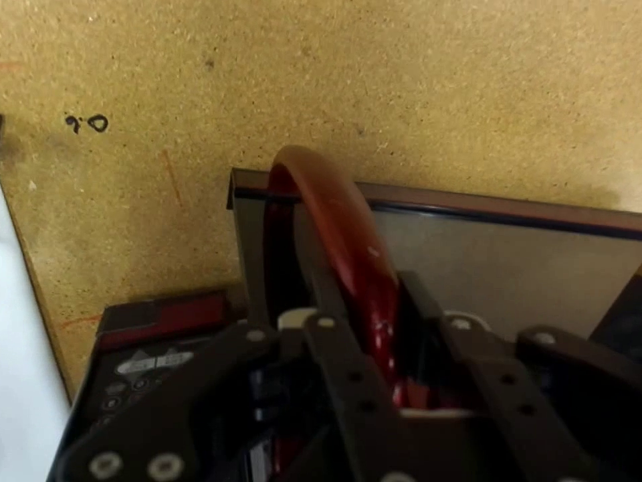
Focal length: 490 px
Input: Using depth, how far is the counter at (x=420, y=80) from point (x=363, y=50)? (in inches) Just the number.
Output: 2
Input: What is the depth value of point (x=473, y=346)? (in inches) Just the number.
Output: 5
Input: Is point (x=363, y=50) less than 33 in away from where the picture was taken?
Output: yes
Input: Give me the range from the camera to the counter at (x=420, y=80). (in inches) Just the number.
Output: 15
Input: Can you tell if point (x=365, y=152) is more than 40 in away from the camera?
Output: no
